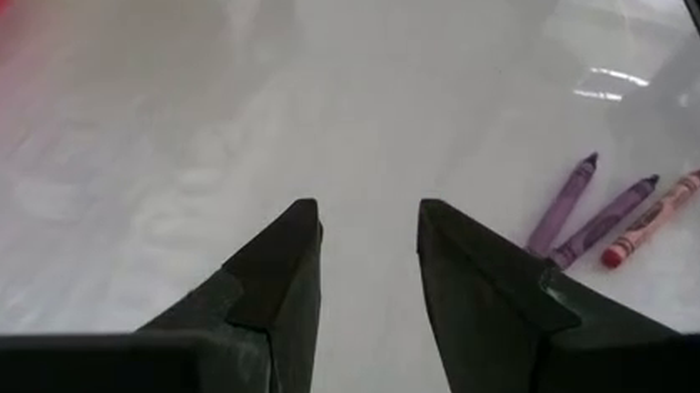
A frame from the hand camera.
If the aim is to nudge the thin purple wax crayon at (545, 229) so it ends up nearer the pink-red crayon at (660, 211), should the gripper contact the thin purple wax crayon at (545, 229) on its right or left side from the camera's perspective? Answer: left
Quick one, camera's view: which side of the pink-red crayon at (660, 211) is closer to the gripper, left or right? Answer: left
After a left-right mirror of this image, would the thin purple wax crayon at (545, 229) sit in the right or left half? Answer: left
